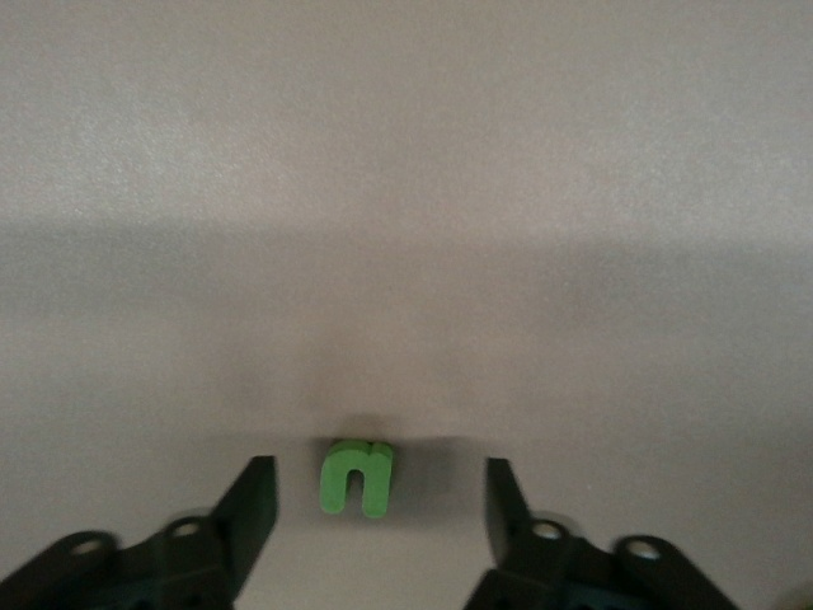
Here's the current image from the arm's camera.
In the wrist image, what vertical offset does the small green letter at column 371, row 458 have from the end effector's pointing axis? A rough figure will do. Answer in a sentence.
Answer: The up/down move of the end effector in its own frame that lines it up with the small green letter at column 371, row 458 is 14 millimetres up.
